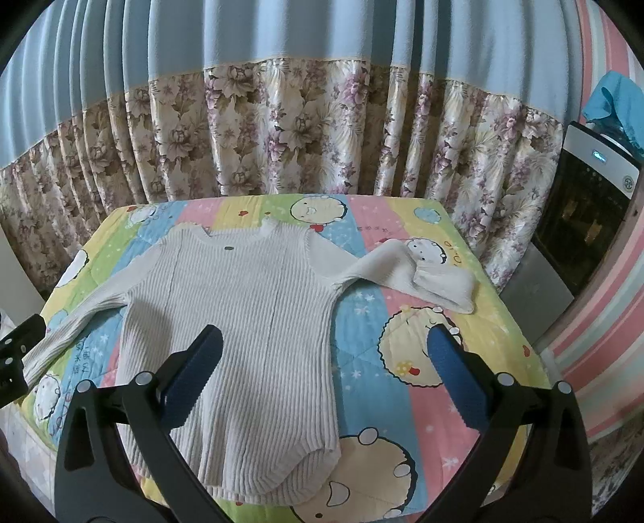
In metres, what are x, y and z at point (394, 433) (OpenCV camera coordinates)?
(0.085, 0.210, 0.231)

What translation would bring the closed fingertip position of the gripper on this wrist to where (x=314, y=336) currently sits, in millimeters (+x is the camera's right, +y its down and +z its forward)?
(-12, 74, 203)

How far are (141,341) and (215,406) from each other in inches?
5.52

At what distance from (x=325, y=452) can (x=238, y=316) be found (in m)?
0.228

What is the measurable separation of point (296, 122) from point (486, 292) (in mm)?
699

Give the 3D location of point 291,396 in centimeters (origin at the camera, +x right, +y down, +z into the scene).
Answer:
(-3.7, 16.7, 26.3)

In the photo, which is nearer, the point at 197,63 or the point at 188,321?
the point at 188,321

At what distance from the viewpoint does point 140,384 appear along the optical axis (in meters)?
0.058

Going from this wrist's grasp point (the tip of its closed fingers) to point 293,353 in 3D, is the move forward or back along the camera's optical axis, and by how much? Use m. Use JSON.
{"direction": "forward", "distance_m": 0.180}

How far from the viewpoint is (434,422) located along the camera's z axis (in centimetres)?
23.7

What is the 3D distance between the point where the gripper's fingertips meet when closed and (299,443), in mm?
192

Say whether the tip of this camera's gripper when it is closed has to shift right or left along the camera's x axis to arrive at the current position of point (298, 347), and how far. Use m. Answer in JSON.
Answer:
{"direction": "left", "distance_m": 0.034}

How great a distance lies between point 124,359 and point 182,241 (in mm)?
302

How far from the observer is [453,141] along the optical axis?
0.659 m

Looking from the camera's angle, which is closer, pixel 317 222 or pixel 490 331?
pixel 490 331

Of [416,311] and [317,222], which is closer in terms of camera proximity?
[416,311]

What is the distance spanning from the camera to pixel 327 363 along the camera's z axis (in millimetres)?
299

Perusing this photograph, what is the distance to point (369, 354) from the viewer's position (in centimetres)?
32.2

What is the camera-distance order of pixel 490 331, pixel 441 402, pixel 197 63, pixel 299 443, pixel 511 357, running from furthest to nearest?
pixel 197 63
pixel 490 331
pixel 511 357
pixel 441 402
pixel 299 443

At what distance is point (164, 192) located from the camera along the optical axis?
33.76 inches

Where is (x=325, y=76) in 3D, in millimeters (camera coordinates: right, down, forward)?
(9, -574, 638)

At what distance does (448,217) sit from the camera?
2.054 ft

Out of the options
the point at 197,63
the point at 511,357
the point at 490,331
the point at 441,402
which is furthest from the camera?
the point at 197,63

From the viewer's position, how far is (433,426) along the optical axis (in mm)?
232

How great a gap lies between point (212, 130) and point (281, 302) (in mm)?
649

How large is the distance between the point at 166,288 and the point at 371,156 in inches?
28.90

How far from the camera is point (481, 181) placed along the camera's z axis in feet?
2.314
